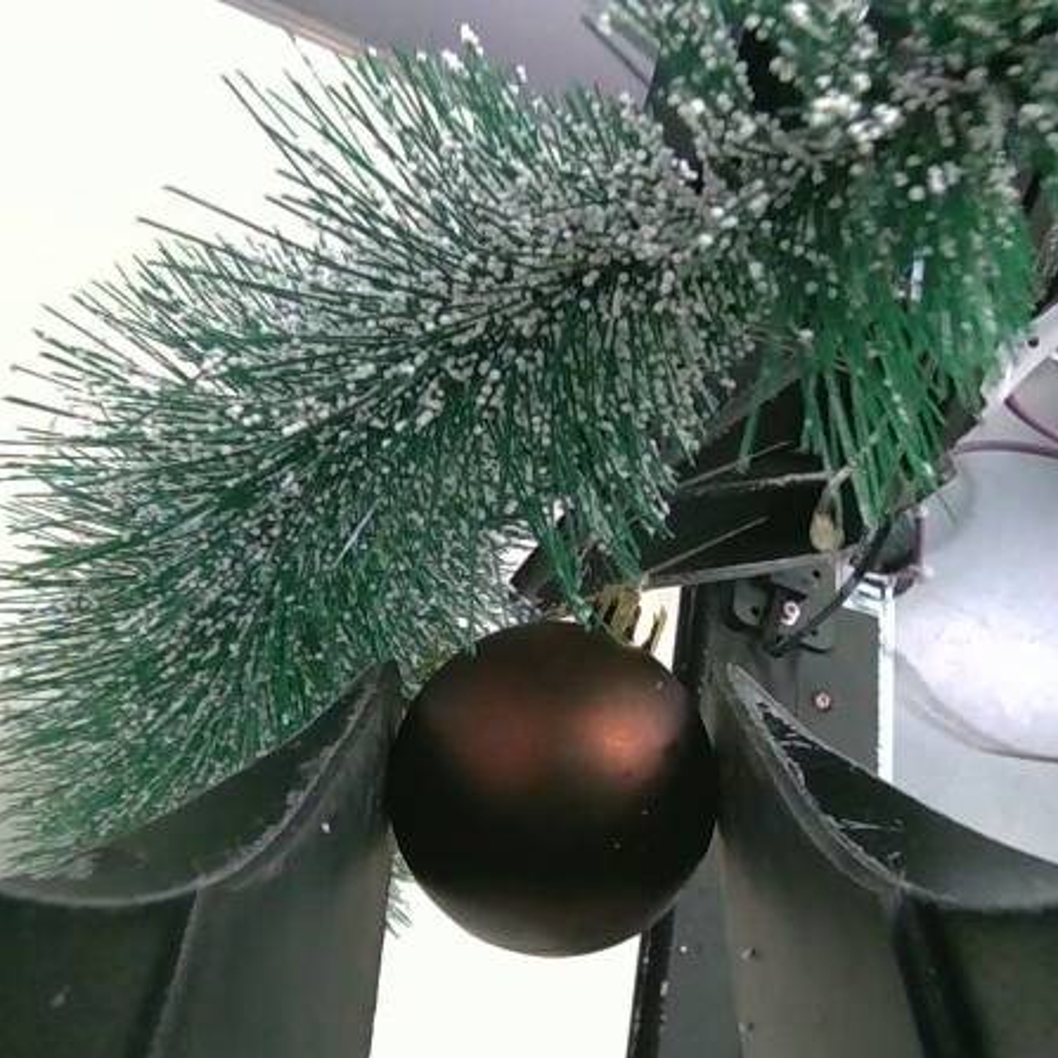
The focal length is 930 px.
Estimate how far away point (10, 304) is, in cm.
46.6
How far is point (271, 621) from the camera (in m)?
0.169
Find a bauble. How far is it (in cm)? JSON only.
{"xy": [552, 786], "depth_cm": 11.9}
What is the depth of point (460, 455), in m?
0.146
